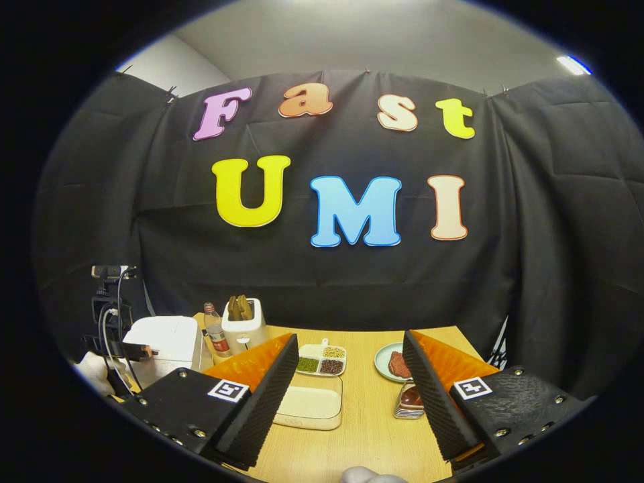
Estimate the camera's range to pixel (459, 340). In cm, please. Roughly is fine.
59 cm.
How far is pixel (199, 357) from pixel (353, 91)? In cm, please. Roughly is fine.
123 cm.
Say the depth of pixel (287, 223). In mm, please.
817 mm.
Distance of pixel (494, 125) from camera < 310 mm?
No.
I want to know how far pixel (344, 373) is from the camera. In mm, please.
510 mm.
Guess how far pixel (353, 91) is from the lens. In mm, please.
751 mm.
